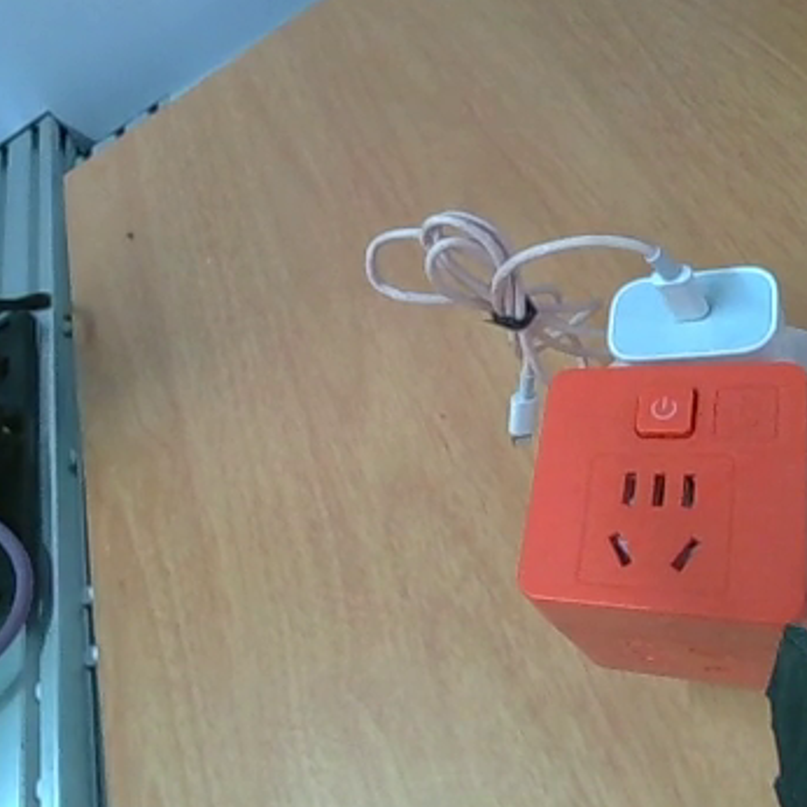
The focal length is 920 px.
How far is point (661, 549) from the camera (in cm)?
19.3
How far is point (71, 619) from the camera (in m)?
0.394
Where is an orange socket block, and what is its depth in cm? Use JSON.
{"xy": [682, 500], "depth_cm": 19.7}
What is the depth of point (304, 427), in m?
0.385
